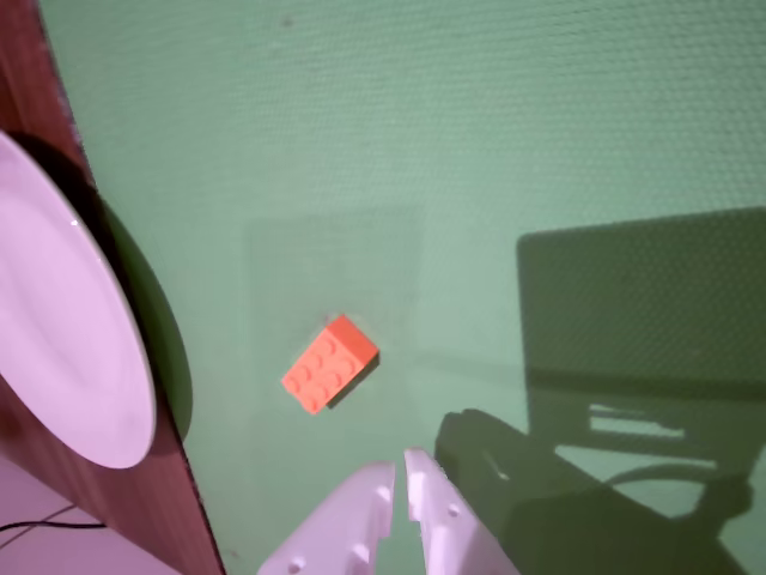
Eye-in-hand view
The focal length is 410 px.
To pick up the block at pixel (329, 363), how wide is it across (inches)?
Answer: Around 0.7 in.
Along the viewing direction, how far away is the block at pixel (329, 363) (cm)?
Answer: Around 13.7 cm.
